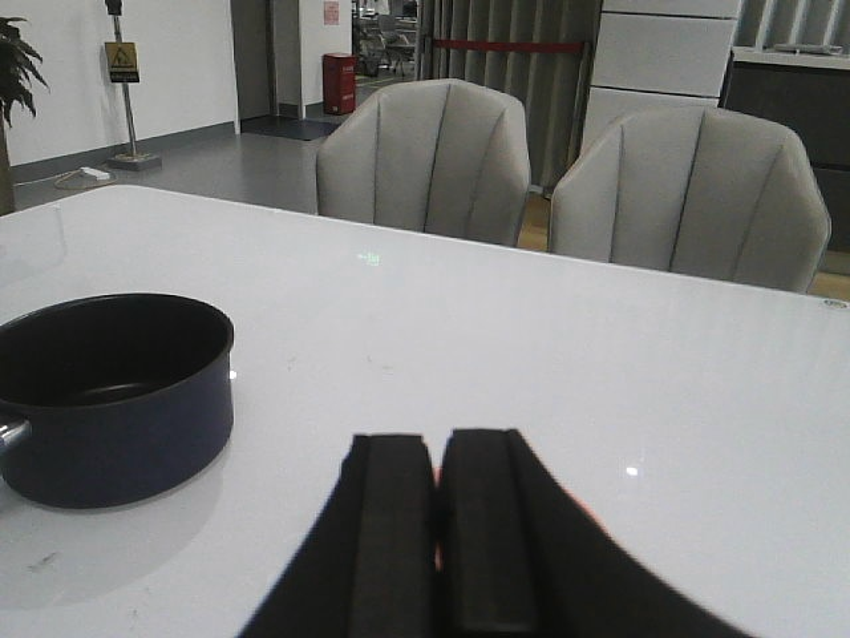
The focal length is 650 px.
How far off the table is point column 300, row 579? 261 millimetres
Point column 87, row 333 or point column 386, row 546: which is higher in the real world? Point column 386, row 546
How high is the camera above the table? 318 millimetres
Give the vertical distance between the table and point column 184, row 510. 0 millimetres
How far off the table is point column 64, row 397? 18 millimetres
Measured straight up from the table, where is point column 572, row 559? 262 millimetres
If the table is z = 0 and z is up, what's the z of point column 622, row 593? 263 millimetres
